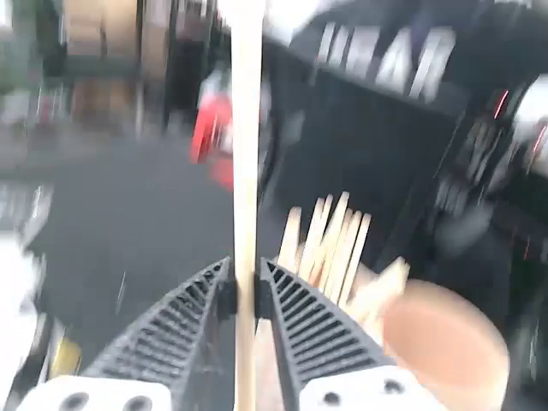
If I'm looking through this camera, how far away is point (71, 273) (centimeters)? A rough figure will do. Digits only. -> 41
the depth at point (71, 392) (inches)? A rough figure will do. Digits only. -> 3
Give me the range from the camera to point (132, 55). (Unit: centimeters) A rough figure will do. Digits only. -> 214
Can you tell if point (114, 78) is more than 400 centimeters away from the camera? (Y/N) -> N.
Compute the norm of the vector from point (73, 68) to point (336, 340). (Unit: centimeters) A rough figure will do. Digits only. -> 229
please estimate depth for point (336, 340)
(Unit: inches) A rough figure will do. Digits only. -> 4
